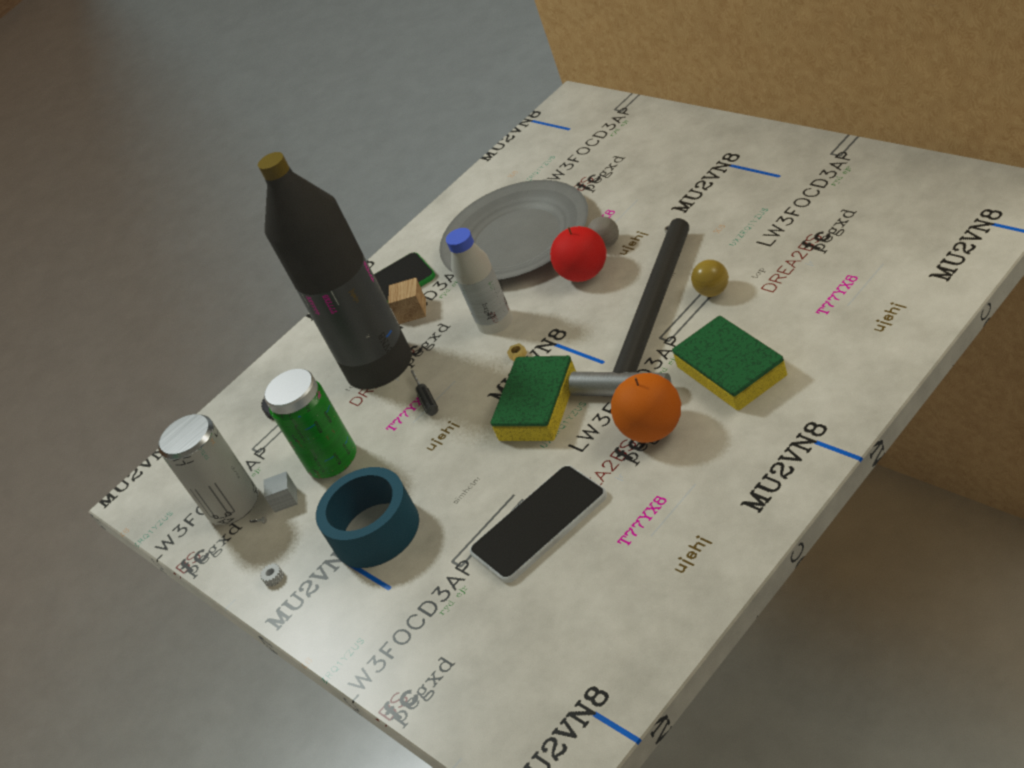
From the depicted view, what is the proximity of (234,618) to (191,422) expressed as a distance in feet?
0.73

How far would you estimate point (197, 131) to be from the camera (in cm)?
373.2

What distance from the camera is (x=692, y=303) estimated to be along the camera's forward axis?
1.50 meters

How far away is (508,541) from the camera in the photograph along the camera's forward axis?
1.32 meters

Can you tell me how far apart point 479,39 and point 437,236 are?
1.97 meters

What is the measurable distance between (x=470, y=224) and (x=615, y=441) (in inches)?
18.91

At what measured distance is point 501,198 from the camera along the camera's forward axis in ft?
5.77

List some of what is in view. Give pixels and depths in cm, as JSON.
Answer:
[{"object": "sponge", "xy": [533, 399], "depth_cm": 142.7}, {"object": "hammer", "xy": [639, 321], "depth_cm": 147.2}]

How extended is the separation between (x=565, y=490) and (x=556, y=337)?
0.830 ft

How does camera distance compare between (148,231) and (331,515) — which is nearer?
(331,515)

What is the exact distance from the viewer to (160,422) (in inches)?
109.95

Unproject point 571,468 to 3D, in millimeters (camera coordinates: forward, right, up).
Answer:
(1366, 62, -88)

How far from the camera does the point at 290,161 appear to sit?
3432 mm

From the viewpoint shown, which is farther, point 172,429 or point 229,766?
point 229,766

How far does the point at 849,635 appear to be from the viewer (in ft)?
6.21

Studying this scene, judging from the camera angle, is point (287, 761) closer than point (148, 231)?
Yes

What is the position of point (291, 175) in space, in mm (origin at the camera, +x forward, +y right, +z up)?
(1417, -240, 226)

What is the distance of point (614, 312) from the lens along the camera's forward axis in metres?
1.54
